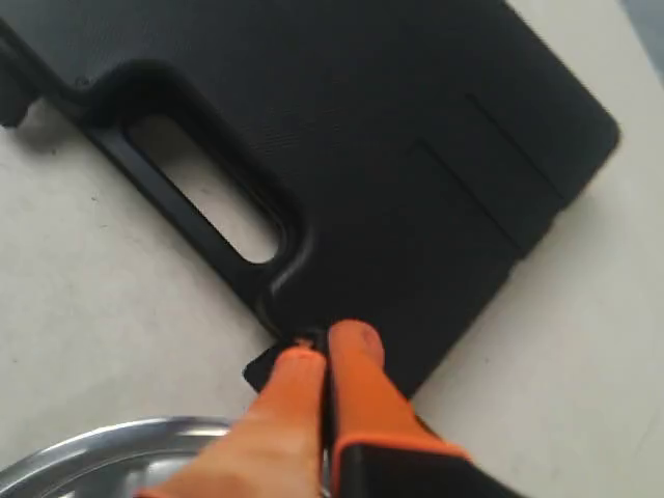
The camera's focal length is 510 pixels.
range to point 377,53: 24.1 cm.
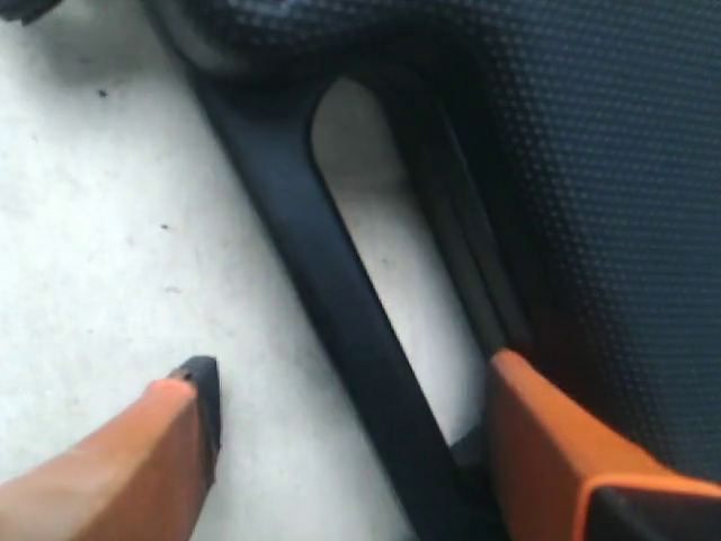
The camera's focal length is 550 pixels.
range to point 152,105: 10.9 cm.
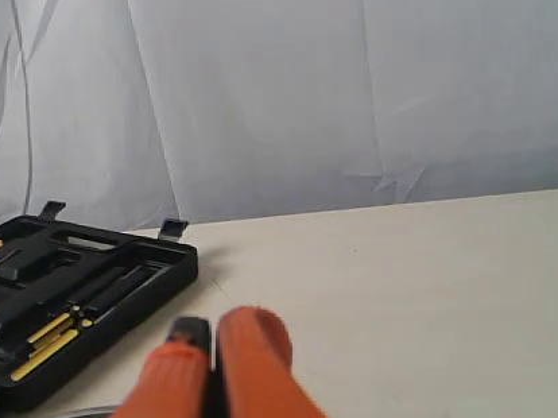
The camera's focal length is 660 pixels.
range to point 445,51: 71.6 cm.
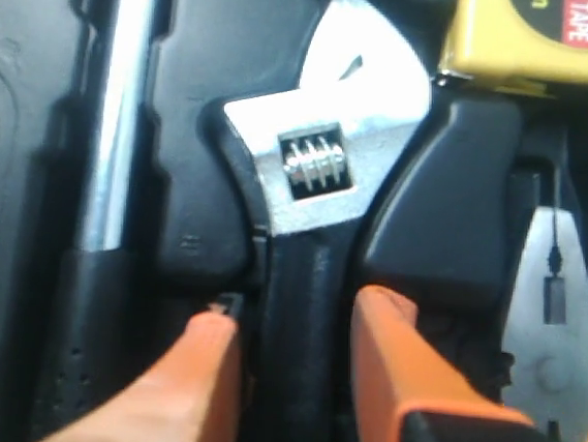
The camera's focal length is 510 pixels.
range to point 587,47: 11.7 cm.
